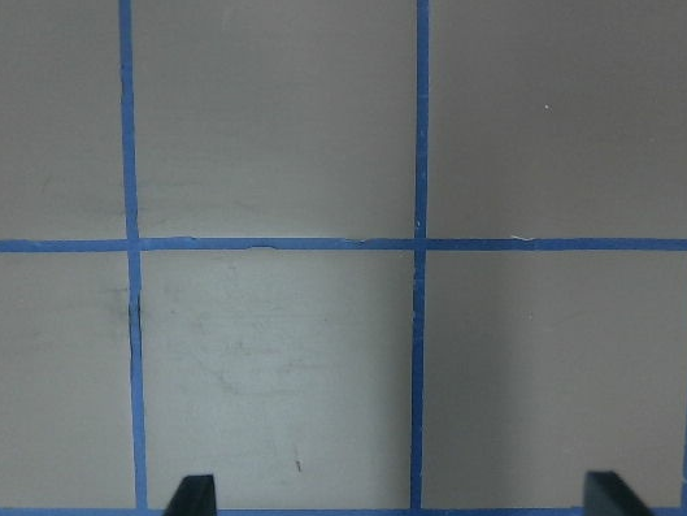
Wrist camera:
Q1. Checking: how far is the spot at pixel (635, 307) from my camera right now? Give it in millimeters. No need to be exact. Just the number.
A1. 509

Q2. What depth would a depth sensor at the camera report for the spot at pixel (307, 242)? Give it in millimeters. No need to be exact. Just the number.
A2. 505

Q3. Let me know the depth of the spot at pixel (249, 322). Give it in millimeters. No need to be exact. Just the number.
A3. 512

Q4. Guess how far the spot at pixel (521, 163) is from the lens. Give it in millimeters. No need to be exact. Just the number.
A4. 499

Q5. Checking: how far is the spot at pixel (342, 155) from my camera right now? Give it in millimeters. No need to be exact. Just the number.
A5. 500

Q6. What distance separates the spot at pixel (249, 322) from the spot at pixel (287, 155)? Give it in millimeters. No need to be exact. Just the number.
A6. 145

